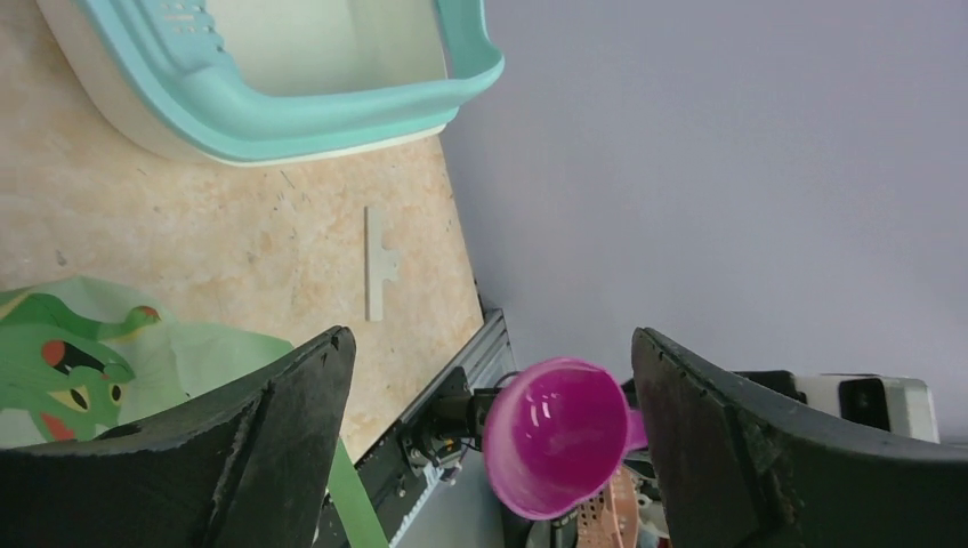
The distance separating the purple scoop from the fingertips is 10.0 centimetres.
